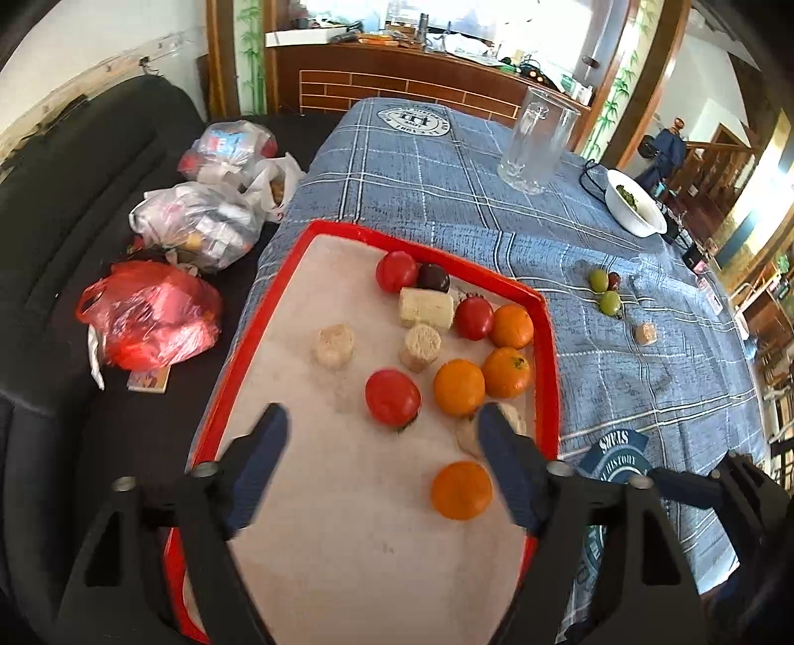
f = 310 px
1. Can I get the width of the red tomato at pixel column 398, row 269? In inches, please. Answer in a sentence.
I'd say 1.2 inches.
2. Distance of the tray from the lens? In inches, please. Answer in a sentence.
The tray sits about 5.4 inches away.
